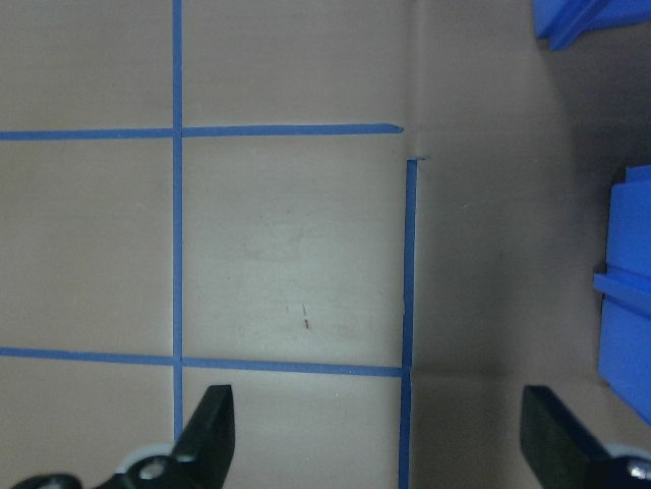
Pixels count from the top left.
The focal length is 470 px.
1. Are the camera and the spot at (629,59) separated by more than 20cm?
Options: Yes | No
Yes
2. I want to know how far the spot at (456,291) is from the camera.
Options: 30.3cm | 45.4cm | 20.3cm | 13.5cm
45.4cm
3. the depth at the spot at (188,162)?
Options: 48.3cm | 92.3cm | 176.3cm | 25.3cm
48.3cm
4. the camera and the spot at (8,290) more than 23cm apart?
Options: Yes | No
Yes
